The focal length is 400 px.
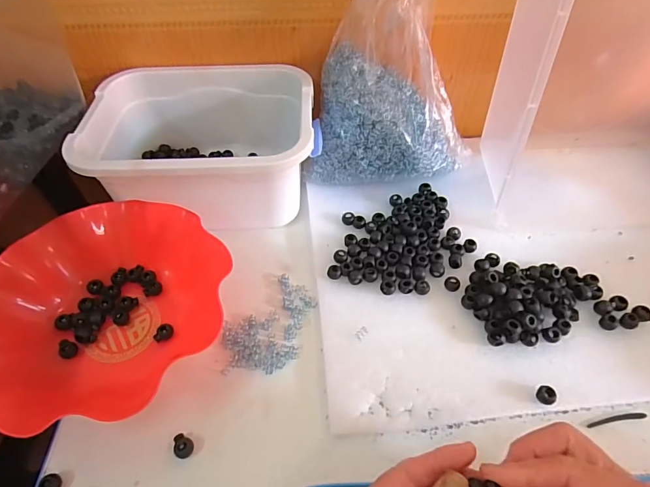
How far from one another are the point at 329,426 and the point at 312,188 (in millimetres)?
283

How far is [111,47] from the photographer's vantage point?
48.4cm

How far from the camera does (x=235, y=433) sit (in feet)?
1.140

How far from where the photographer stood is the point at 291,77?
0.487 m

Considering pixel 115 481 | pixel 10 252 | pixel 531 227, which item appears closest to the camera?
pixel 115 481

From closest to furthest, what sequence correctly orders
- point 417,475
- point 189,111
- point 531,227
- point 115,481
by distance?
1. point 417,475
2. point 115,481
3. point 531,227
4. point 189,111

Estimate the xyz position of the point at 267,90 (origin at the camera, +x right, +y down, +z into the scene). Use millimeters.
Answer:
(-71, -192, 502)

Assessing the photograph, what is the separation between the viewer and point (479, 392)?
35.9 cm

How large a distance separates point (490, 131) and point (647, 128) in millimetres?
230

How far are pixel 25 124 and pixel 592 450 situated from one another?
1.827ft

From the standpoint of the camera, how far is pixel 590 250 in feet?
1.498

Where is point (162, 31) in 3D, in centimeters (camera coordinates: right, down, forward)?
(-19.4, -25.3, 47.7)

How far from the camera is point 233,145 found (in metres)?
0.568

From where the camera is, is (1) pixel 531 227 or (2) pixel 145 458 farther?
(1) pixel 531 227

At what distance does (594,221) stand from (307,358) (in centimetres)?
37.7

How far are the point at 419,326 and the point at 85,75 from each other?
50.0cm

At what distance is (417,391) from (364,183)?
259mm

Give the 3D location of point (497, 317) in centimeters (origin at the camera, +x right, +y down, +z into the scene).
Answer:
(16.6, 7.1, 39.0)

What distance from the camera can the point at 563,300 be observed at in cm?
40.3

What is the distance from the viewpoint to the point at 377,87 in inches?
18.01

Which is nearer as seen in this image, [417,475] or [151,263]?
[417,475]

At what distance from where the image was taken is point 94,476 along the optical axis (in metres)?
0.328

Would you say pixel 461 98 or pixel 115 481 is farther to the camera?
pixel 461 98
